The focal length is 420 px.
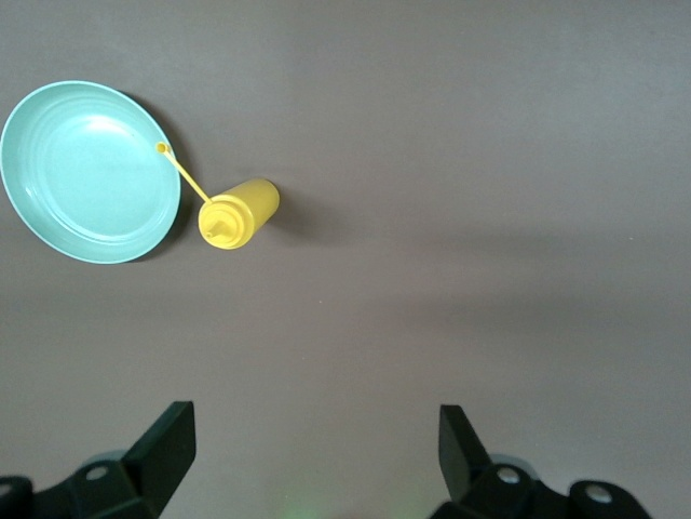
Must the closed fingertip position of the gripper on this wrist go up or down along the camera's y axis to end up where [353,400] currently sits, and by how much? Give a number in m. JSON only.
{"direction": "down", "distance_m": 0.128}

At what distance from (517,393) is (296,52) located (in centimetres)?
50.0

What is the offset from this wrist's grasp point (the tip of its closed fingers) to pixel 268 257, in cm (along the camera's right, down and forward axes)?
(-8.6, -6.4, 34.4)

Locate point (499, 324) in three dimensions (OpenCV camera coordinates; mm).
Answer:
(191, 80, 527)

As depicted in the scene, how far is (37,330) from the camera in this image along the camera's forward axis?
54.3 cm

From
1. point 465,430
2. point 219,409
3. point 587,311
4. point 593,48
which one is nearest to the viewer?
point 465,430

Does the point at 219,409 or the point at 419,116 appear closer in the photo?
the point at 419,116

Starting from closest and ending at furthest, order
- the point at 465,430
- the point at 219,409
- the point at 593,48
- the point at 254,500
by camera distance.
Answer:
1. the point at 465,430
2. the point at 593,48
3. the point at 219,409
4. the point at 254,500

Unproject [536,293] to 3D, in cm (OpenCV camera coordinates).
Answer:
(23.2, 4.0, 51.4)

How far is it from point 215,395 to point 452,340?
1.071ft

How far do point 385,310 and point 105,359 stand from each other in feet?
1.244

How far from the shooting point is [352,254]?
0.504 m

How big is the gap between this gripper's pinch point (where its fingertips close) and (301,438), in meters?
0.463

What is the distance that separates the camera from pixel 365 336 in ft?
1.757

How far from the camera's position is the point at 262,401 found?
567 mm

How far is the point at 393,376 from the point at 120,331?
36.2 centimetres

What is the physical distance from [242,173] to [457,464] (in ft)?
1.377

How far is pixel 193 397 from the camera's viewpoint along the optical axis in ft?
1.863

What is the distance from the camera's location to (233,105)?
1.501ft

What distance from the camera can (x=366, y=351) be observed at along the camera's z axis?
0.542 meters

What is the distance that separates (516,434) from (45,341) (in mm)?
648

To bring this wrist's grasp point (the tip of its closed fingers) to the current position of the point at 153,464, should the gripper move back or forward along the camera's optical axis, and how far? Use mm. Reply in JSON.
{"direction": "back", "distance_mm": 46}

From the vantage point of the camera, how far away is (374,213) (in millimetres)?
489

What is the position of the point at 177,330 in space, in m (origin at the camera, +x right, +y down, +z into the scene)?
(-0.221, 0.089, 0.539)

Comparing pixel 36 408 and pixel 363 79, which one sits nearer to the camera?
pixel 363 79

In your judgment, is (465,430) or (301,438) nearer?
(465,430)

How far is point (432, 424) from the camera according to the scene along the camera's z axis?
573mm
